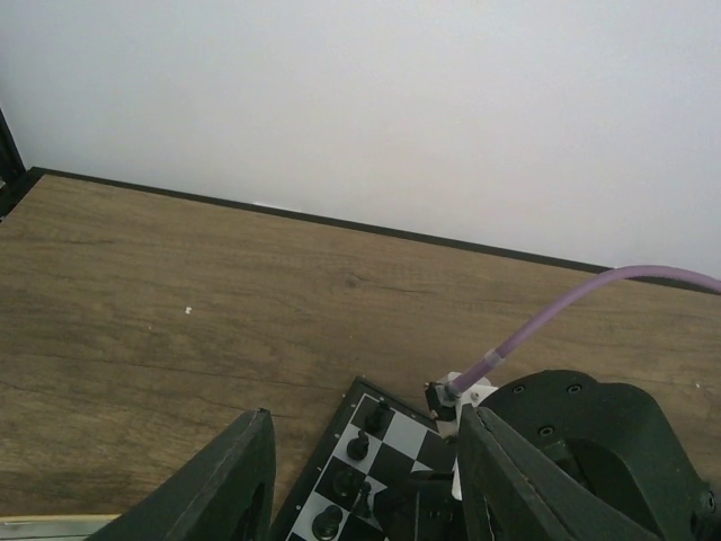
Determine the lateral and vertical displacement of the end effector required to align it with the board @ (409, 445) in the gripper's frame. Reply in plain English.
The alignment correction needed for the board @ (409, 445) in gripper coordinates is 37 mm right and 221 mm down.
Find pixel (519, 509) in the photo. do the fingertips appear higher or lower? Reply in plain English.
In the photo, the fingertips appear higher than pixel (519, 509).
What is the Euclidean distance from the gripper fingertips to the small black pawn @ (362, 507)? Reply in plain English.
The fingertips are 281 mm from the small black pawn @ (362, 507).
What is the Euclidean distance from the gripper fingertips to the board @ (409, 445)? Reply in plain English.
The fingertips are 307 mm from the board @ (409, 445).
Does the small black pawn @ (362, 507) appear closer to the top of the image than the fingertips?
No.
